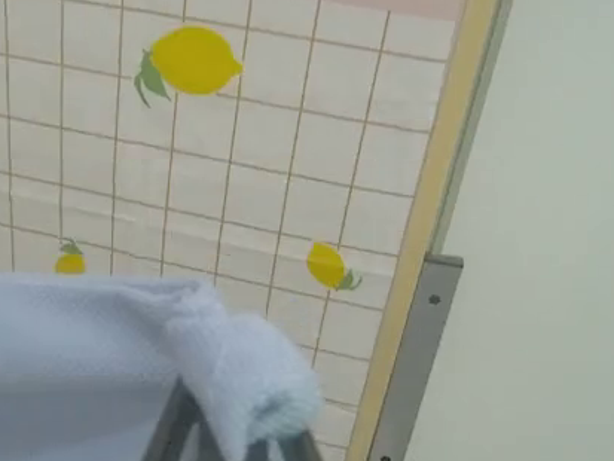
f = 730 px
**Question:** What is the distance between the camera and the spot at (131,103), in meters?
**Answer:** 0.562 meters

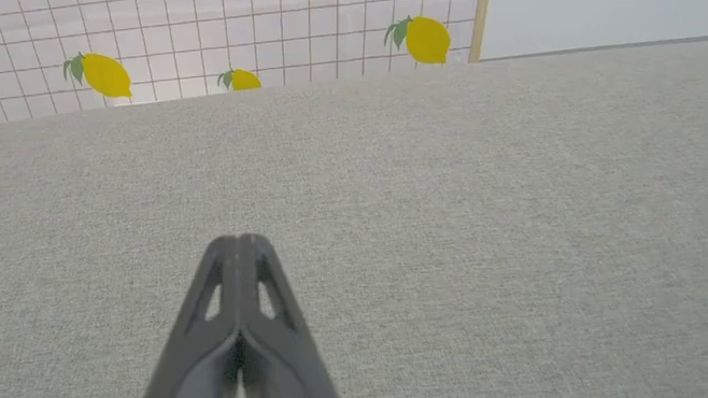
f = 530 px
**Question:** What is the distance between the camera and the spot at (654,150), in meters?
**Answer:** 0.361 meters

